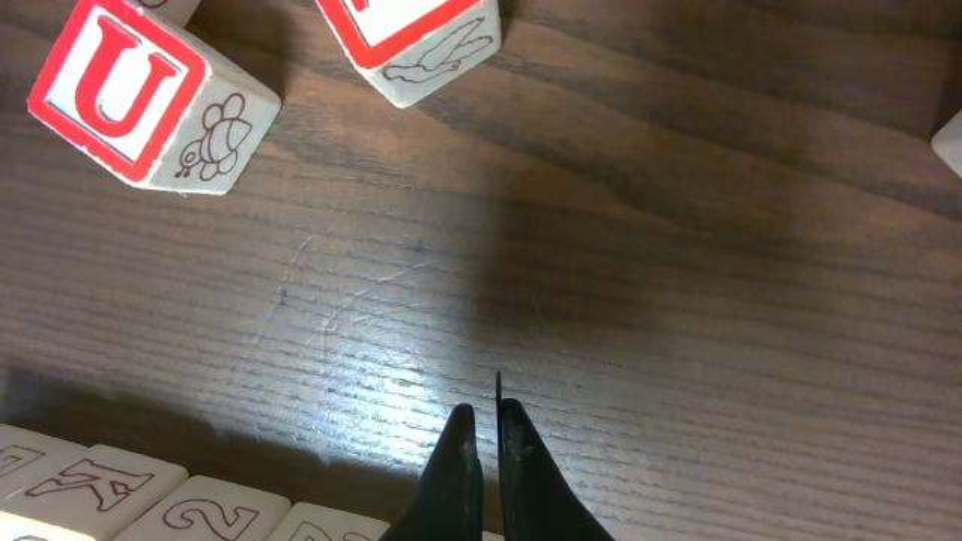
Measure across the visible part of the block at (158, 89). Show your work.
True size: about 3.2 cm
Opposite edges: (106, 168), (193, 38)
Size in pixels = sqrt((193 - 106)^2 + (168 - 38)^2) = 156 px
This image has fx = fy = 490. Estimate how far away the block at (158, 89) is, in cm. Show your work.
Distance = focal length * true size / size in pixels = 490 * 3.2 / 156 = 10.1 cm
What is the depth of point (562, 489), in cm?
6.5
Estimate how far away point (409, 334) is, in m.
0.13
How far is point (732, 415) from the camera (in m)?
0.12
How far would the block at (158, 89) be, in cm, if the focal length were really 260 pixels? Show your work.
Distance = focal length * true size / size in pixels = 260 * 3.2 / 156 = 5.3 cm
